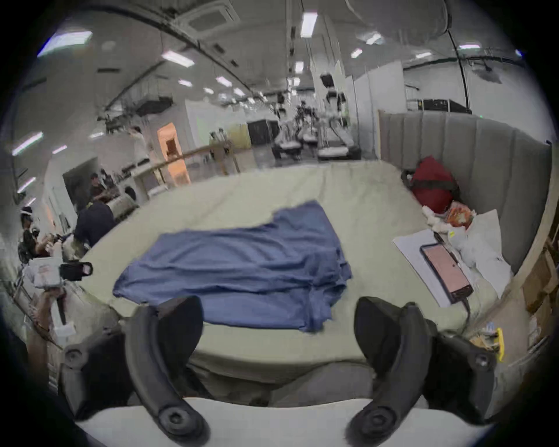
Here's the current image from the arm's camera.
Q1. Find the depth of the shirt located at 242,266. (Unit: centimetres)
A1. 35.5 centimetres.

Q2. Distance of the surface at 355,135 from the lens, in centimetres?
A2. 356.6 centimetres.

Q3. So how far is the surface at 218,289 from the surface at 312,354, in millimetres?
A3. 223 millimetres.

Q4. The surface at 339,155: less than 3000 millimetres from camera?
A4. Yes.

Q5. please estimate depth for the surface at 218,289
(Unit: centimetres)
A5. 31.4 centimetres.

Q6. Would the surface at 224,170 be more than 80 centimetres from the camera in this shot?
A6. Yes.

